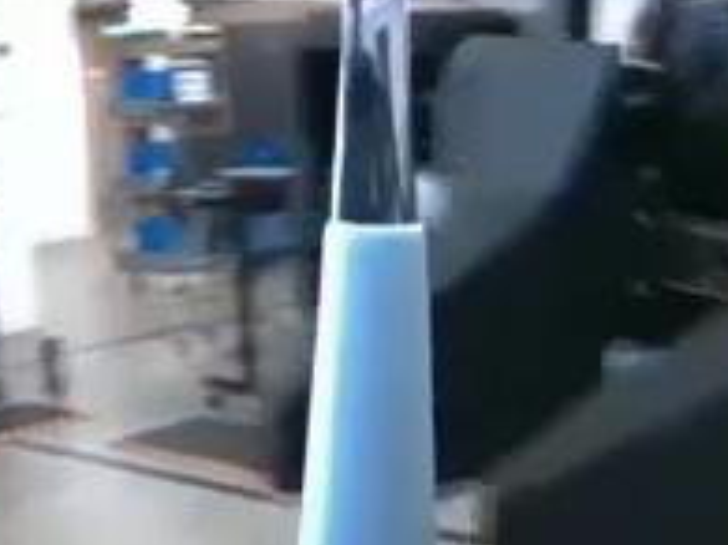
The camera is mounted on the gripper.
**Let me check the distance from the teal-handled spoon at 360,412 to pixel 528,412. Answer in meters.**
around 0.06m

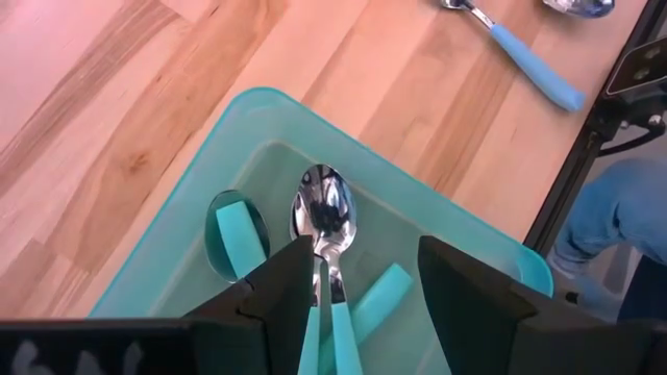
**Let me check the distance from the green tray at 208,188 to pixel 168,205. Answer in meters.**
around 0.03m

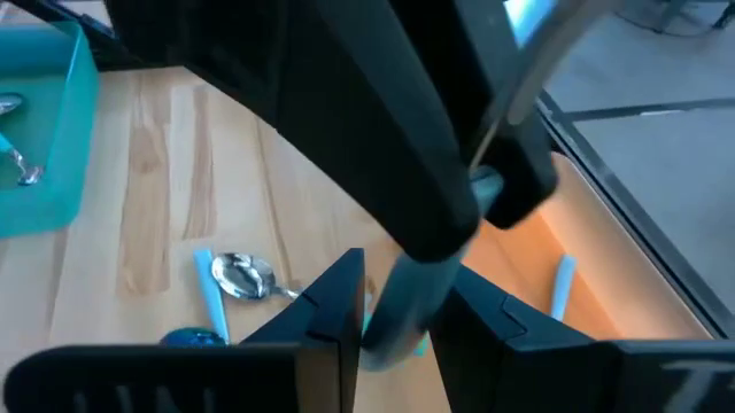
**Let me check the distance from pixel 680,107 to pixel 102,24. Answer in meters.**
around 2.74m

